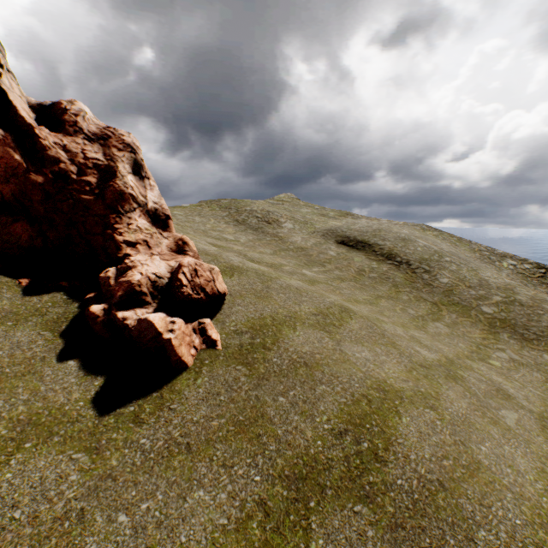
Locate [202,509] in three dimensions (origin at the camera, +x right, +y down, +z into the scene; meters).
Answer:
(-1.03, 3.39, 3.94)

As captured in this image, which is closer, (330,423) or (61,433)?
(61,433)

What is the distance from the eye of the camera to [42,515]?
11.4 feet

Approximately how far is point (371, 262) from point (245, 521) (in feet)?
75.4

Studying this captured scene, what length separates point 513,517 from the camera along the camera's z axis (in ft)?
14.8

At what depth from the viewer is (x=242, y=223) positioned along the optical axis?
102 feet

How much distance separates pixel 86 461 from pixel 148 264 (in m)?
4.40

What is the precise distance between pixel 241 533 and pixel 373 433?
2799 mm

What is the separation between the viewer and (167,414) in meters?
4.97

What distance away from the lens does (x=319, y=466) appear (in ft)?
15.3

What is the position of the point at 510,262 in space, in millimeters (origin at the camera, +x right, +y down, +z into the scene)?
(30944, -1511, 35812)

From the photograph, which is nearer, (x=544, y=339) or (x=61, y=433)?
(x=61, y=433)

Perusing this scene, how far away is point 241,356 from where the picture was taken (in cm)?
636

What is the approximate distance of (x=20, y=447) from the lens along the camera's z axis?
4.04m

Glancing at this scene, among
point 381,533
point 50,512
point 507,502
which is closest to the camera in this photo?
point 50,512

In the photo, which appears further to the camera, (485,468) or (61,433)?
(485,468)

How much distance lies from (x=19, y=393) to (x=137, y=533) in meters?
3.14

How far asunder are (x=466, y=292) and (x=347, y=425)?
19.7 m

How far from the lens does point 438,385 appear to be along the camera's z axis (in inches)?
308

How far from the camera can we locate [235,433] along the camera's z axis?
489cm

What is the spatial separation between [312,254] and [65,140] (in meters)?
19.4

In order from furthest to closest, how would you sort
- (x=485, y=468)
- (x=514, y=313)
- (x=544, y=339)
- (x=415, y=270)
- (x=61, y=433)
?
(x=415, y=270) > (x=514, y=313) > (x=544, y=339) > (x=485, y=468) > (x=61, y=433)

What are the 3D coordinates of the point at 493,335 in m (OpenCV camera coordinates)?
(13.18, 3.67, 16.44)
